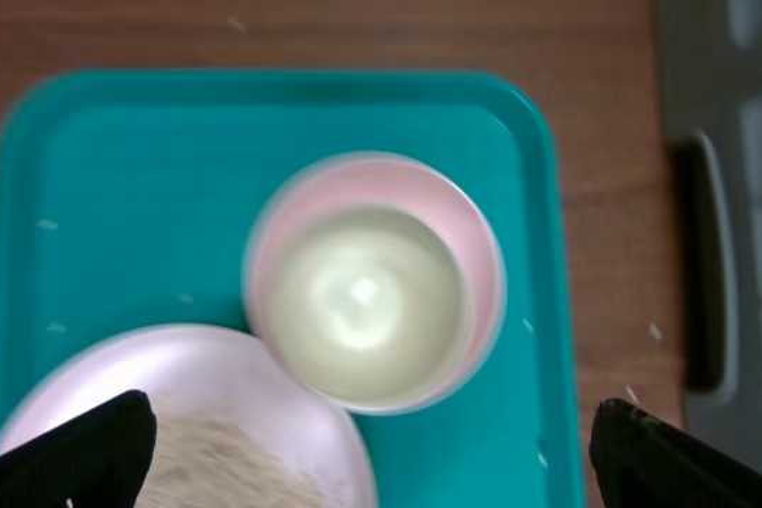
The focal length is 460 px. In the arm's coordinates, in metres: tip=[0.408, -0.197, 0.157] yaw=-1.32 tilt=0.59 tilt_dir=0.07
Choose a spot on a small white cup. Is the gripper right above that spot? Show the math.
Small white cup: pixel (367, 295)
Spot straight below the gripper: (341, 356)
Gap right in the picture ≈ 0.014 m
Gap up in the picture ≈ 0.031 m
Picture right, in the arm's axes = (cos(yaw), sin(yaw)) = (cos(-1.32), sin(-1.32)) = (0.248, -0.969)
Picture up, in the arm's axes = (-sin(yaw), cos(yaw)) = (0.969, 0.248)
Move = gap right × picture right + gap up × picture up = 0.014 × (0.248, -0.969) + 0.031 × (0.969, 0.248) = (0.034, -0.006) m
Goal = tip + move = (0.408, -0.197) + (0.034, -0.006) = (0.442, -0.203) m
Length of the move = √(0.034² + (-0.006)²) = 0.035 m
Lined up (within 0.02 m)? 0.035 ≥ 0.02, so no
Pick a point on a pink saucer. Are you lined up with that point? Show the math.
Pink saucer: pixel (483, 247)
Spot straight below the gripper: (341, 356)
Gap right in the picture ≈ 0.067 m
Gap up in the picture ≈ 0.054 m
Picture right, in the arm's axes = (cos(yaw), sin(yaw)) = (cos(-1.32), sin(-1.32)) = (0.248, -0.969)
Picture up, in the arm's axes = (-sin(yaw), cos(yaw)) = (0.969, 0.248)
Move = gap right × picture right + gap up × picture up = 0.067 × (0.248, -0.969) + 0.054 × (0.969, 0.248) = (0.069, -0.052) m
Goal = tip + move = (0.408, -0.197) + (0.069, -0.052) = (0.477, -0.249) m
Length of the move = √(0.069² + (-0.052)²) = 0.086 m
Lined up (within 0.02 m)? 0.086 ≥ 0.02, so no
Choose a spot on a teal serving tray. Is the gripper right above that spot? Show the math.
Teal serving tray: pixel (134, 168)
Spot straight below the gripper: (341, 356)
Gap right in the picture ≈ -0.116 m
Gap up in the picture ≈ 0.101 m
Picture right, in the arm's axes = (cos(yaw), sin(yaw)) = (cos(-1.32), sin(-1.32)) = (0.248, -0.969)
Picture up, in the arm's axes = (-sin(yaw), cos(yaw)) = (0.969, 0.248)
Move = gap right × picture right + gap up × picture up = -0.116 × (0.248, -0.969) + 0.101 × (0.969, 0.248) = (0.069, 0.137) m
Goal = tip + move = (0.408, -0.197) + (0.069, 0.137) = (0.477, -0.060) m
Length of the move = √(0.069² + 0.137²) = 0.153 m
Lined up (within 0.02 m)? 0.153 ≥ 0.02, so no
